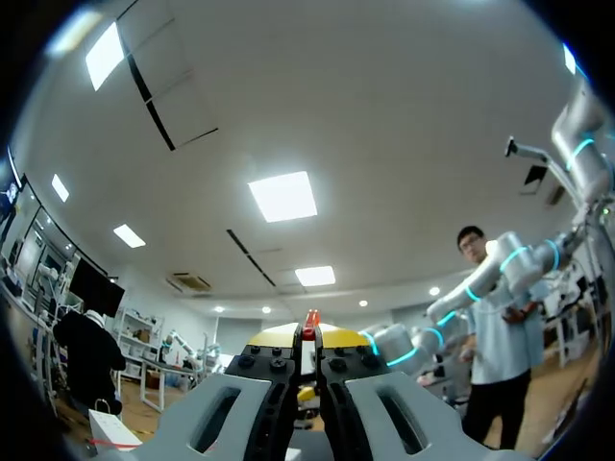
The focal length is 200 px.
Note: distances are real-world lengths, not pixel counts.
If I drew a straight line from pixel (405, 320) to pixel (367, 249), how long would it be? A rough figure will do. approx. 3.1 m
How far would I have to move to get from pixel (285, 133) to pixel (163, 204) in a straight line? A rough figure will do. approx. 1.8 m
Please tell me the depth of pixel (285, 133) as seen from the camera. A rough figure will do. approx. 1.5 m
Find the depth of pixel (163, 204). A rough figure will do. approx. 2.1 m
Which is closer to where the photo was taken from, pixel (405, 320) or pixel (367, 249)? pixel (367, 249)
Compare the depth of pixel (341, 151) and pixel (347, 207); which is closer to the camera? pixel (341, 151)
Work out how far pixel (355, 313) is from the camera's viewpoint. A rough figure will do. approx. 5.0 m
